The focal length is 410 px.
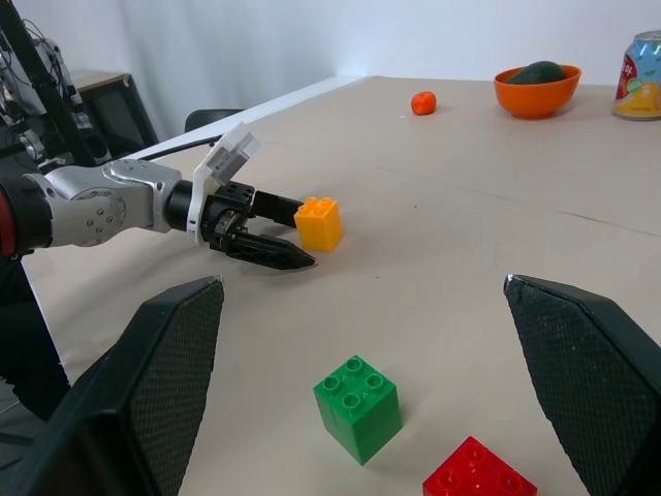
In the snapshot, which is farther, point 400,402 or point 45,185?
point 45,185

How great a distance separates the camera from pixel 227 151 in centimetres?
31.8

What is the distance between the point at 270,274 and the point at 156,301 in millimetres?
278

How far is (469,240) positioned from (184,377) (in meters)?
0.30

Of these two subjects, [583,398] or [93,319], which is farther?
[93,319]

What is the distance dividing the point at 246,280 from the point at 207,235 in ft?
0.17

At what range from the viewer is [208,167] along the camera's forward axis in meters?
0.33

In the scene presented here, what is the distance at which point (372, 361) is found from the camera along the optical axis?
25.3cm

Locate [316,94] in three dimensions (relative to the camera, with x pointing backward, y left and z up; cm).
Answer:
(-87.7, 2.0, 32.7)

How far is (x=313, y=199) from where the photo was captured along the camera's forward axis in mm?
368

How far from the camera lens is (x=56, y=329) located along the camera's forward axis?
1.131 feet

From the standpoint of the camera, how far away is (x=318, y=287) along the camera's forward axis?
1.070 feet

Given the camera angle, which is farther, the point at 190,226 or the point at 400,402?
the point at 190,226

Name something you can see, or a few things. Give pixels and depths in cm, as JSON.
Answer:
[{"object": "yellow cube", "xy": [319, 223], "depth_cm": 35.3}, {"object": "green cube", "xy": [357, 405], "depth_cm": 18.8}, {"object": "red cube", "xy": [477, 473], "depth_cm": 15.6}]

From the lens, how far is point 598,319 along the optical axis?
0.230 ft

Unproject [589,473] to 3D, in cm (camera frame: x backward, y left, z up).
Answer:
(-7.0, -4.6, -3.9)

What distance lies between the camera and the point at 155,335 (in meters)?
0.07
